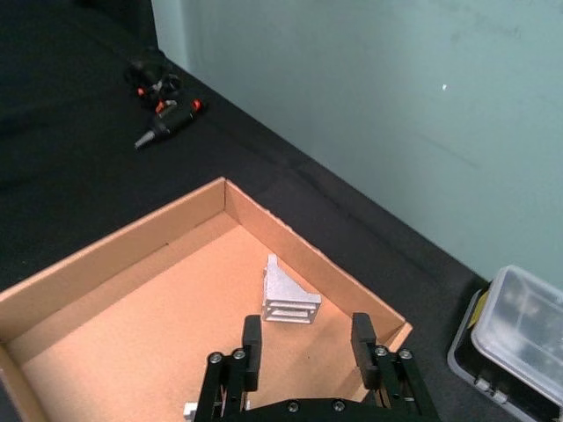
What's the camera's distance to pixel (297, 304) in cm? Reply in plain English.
Looks like 25.3 cm.

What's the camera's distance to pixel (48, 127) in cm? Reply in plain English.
Looks like 39.2 cm.

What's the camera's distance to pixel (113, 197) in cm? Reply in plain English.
Looks like 33.6 cm.

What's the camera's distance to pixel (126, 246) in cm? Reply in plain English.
Looks like 26.9 cm.

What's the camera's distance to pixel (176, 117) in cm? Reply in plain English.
Looks like 41.1 cm.

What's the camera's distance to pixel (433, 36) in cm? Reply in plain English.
Looks like 51.0 cm.

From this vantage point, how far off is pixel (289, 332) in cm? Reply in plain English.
Roughly 26.6 cm.

